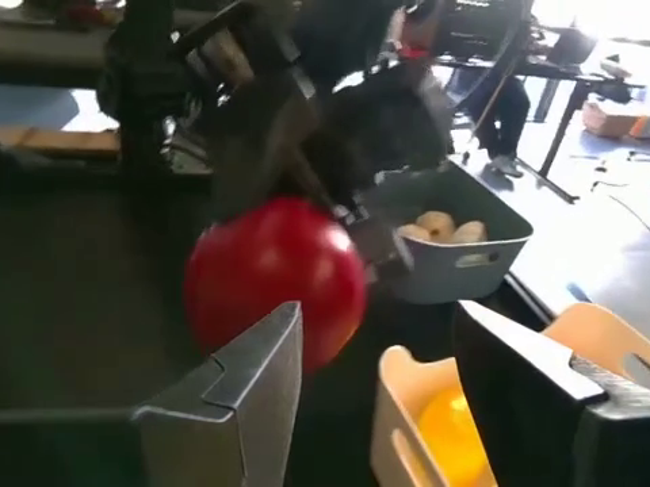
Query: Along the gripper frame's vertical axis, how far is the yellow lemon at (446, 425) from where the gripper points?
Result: 13.7 cm down.
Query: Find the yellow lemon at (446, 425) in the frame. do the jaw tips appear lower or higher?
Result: Higher.
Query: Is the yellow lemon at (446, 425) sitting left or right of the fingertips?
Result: Right.
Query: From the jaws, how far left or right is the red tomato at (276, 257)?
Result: 3.5 cm left.
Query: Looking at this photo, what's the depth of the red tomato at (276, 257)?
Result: Around 16.1 cm.
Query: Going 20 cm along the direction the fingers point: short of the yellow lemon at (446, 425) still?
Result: No.
